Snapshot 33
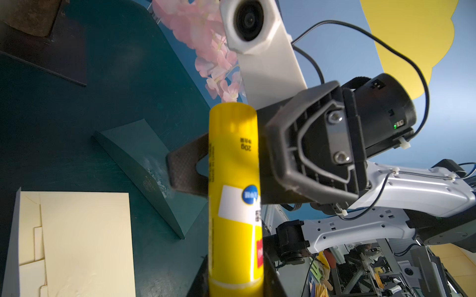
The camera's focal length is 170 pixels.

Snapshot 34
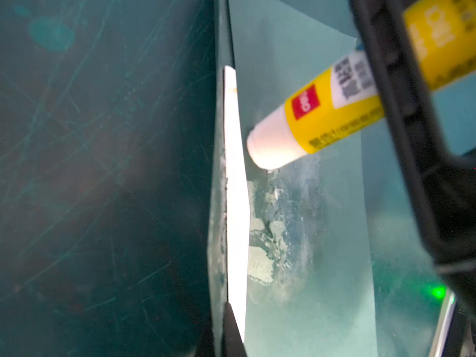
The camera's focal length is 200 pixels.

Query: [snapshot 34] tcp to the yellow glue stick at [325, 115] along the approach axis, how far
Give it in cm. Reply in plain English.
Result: Something like 1.2 cm.
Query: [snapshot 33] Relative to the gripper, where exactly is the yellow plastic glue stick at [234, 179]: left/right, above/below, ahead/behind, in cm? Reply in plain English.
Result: Go 0.1 cm to the left, 4.6 cm up and 0.0 cm forward.
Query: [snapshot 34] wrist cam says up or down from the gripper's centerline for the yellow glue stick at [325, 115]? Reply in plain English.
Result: Camera frame says up.
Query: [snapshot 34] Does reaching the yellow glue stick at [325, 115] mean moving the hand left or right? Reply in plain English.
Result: Should be right.
